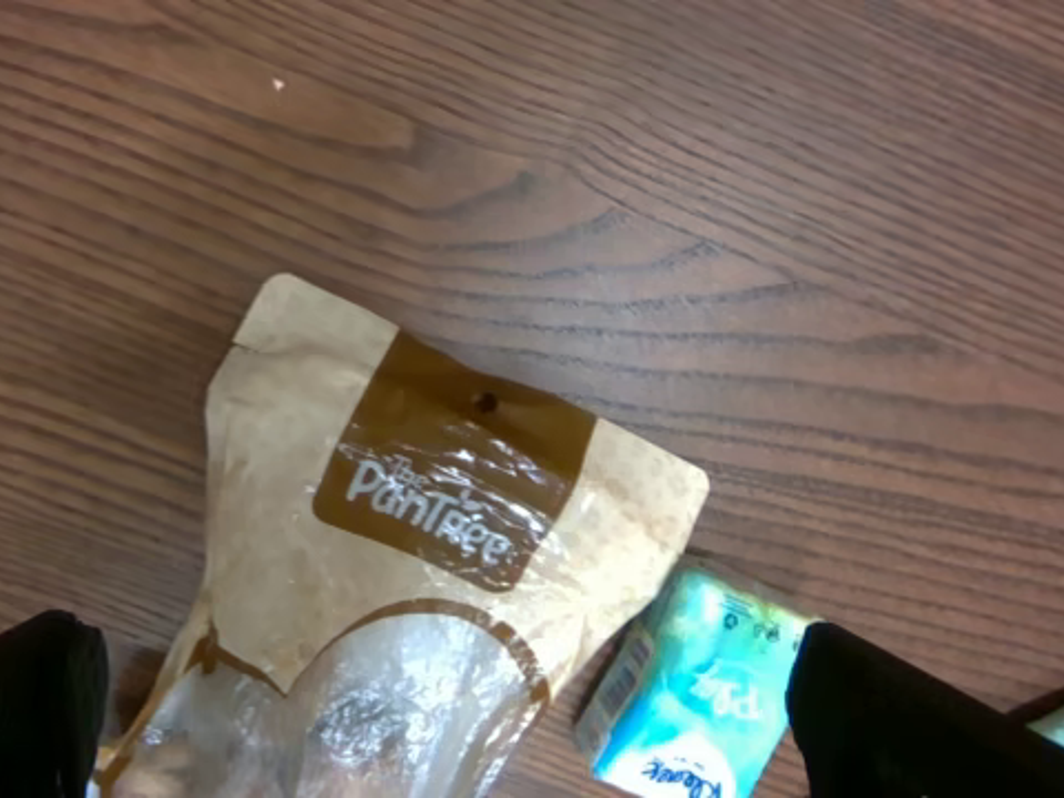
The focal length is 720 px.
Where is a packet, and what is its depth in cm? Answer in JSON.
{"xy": [683, 721], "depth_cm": 22.3}
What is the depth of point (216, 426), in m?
0.215
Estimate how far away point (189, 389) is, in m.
0.234
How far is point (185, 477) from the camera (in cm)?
23.7
